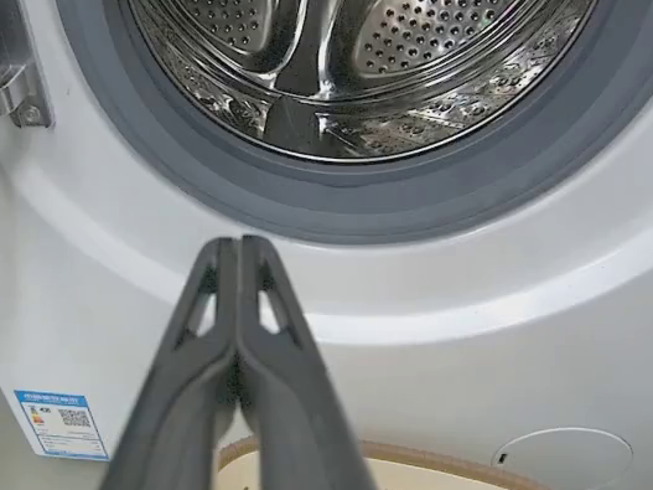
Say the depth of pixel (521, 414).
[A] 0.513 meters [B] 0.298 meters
A
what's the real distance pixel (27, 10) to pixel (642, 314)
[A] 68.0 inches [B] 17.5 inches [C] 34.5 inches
B
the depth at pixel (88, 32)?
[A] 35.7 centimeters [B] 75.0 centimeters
A
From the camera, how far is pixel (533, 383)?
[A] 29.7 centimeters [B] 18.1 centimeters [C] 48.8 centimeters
C
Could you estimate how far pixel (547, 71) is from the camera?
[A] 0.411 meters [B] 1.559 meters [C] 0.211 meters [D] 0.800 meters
A
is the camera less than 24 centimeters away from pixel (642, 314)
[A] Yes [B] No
B
